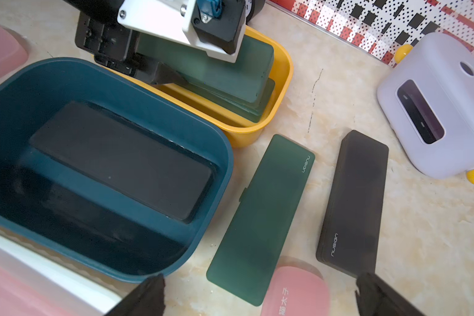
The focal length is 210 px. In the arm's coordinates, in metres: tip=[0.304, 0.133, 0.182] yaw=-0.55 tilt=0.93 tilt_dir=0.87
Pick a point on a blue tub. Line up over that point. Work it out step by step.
Blue tub: pixel (20, 188)
Going straight down, the gripper lands at: (233, 285)
Error right in the picture ≈ -0.245 m
Error up in the picture ≈ 0.089 m
Picture right, in the arm's axes = (cos(yaw), sin(yaw)) = (cos(-0.55), sin(-0.55)) = (0.853, -0.523)
Picture up, in the arm's axes = (-sin(yaw), cos(yaw)) = (0.523, 0.853)
Move = error right * picture right + error up * picture up = -0.245 * (0.853, -0.523) + 0.089 * (0.523, 0.853) = (-0.162, 0.204) m
New position = tip + move = (0.304, 0.133) + (-0.162, 0.204) = (0.142, 0.337) m
Distance to move = sqrt((-0.162)^2 + 0.204^2) = 0.260 m
Already lined up (within 0.02 m)? 0.260 >= 0.02, so no
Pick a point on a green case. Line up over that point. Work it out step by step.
Green case: pixel (243, 264)
Going straight down, the gripper lands at: (233, 285)
Error right in the picture ≈ 0.010 m
Error up in the picture ≈ 0.020 m
Picture right, in the arm's axes = (cos(yaw), sin(yaw)) = (cos(-0.55), sin(-0.55)) = (0.853, -0.523)
Picture up, in the arm's axes = (-sin(yaw), cos(yaw)) = (0.523, 0.853)
Move = error right * picture right + error up * picture up = 0.010 * (0.853, -0.523) + 0.020 * (0.523, 0.853) = (0.019, 0.012) m
New position = tip + move = (0.304, 0.133) + (0.019, 0.012) = (0.323, 0.145) m
Distance to move = sqrt(0.019^2 + 0.012^2) = 0.022 m
Already lined up (within 0.02 m)? 0.022 >= 0.02, so no
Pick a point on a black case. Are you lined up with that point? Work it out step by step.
Black case: pixel (350, 233)
Going straight down, the gripper lands at: (233, 285)
Error right in the picture ≈ 0.149 m
Error up in the picture ≈ 0.057 m
Picture right, in the arm's axes = (cos(yaw), sin(yaw)) = (cos(-0.55), sin(-0.55)) = (0.853, -0.523)
Picture up, in the arm's axes = (-sin(yaw), cos(yaw)) = (0.523, 0.853)
Move = error right * picture right + error up * picture up = 0.149 * (0.853, -0.523) + 0.057 * (0.523, 0.853) = (0.157, -0.029) m
New position = tip + move = (0.304, 0.133) + (0.157, -0.029) = (0.461, 0.104) m
Distance to move = sqrt(0.157^2 + (-0.029)^2) = 0.160 m
Lined up (within 0.02 m)? 0.160 >= 0.02, so no
